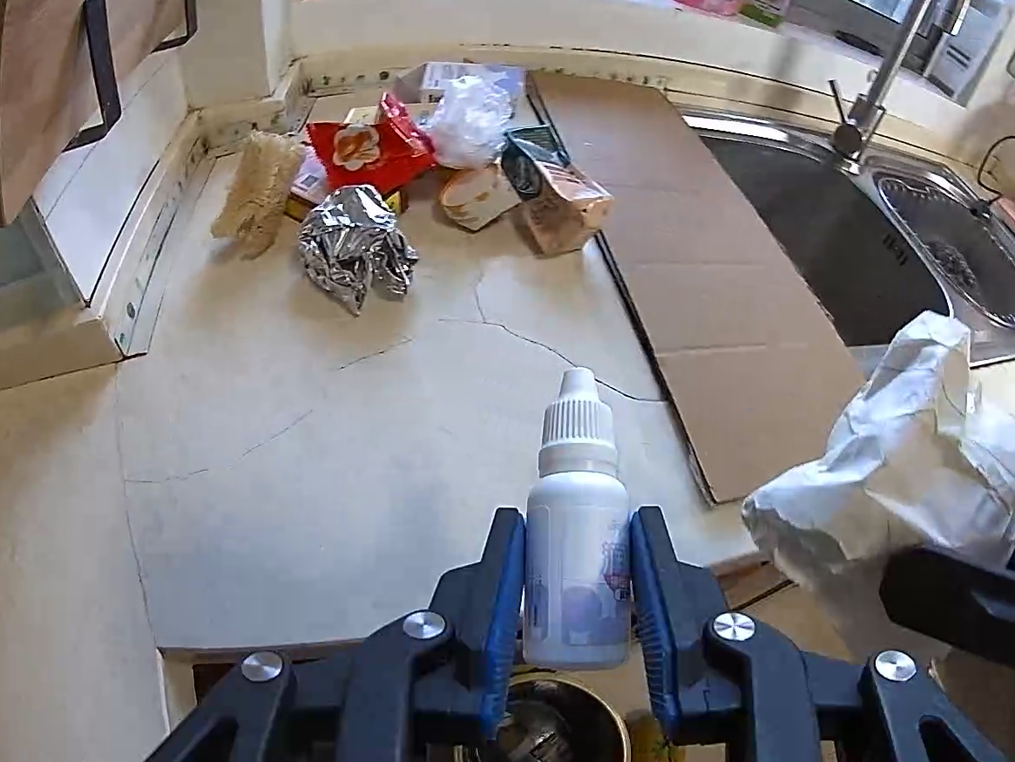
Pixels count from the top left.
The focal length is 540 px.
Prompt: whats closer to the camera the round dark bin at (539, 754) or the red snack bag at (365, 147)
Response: red snack bag

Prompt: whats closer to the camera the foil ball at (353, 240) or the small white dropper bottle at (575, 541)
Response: small white dropper bottle

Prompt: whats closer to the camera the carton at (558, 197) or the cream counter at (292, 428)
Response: cream counter

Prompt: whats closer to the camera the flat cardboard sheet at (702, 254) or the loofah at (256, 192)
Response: loofah

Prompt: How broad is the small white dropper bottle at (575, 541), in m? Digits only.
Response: 0.023

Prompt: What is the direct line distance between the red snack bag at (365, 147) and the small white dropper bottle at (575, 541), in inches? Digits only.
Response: 12.9

